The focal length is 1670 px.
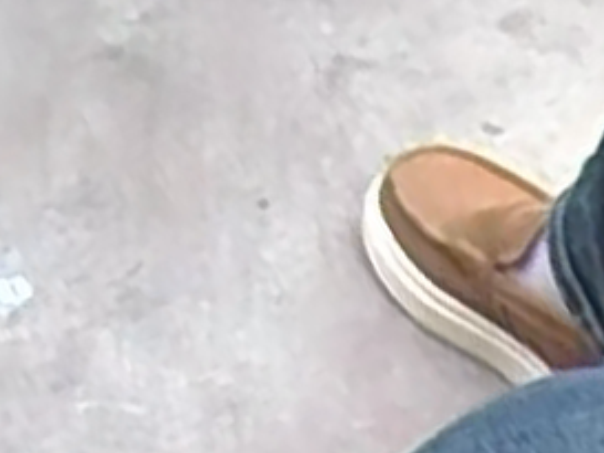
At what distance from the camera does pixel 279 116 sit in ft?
3.70

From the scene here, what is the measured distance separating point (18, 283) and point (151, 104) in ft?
0.63

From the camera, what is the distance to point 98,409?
0.93 meters

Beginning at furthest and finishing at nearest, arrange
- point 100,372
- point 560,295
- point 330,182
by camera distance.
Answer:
point 330,182
point 100,372
point 560,295

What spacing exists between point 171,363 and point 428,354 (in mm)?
146

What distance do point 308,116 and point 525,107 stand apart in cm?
14.2

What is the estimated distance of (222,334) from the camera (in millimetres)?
973

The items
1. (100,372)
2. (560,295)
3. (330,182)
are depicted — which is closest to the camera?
(560,295)

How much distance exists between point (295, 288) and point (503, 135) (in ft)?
0.62

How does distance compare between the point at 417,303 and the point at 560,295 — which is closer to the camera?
the point at 560,295

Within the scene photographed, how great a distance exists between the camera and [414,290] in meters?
0.97

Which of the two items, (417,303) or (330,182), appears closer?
(417,303)

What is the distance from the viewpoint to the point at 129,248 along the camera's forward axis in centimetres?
103.0

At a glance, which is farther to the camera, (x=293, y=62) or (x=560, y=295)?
(x=293, y=62)

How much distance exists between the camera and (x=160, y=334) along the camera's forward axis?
97.6cm

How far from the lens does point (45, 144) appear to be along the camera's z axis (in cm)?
110.1

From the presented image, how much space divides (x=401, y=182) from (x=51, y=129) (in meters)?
0.27

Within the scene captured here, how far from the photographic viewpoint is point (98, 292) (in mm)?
1002

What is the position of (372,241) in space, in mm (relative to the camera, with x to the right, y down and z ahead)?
(41, 9, 989)

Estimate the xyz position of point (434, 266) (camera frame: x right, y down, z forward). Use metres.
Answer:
(0.074, 0.023, 0.955)

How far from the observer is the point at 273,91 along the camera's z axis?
114.0 centimetres

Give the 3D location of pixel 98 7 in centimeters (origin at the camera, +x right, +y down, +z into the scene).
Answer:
(-14.8, -16.0, 121.0)

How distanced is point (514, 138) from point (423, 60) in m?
0.10
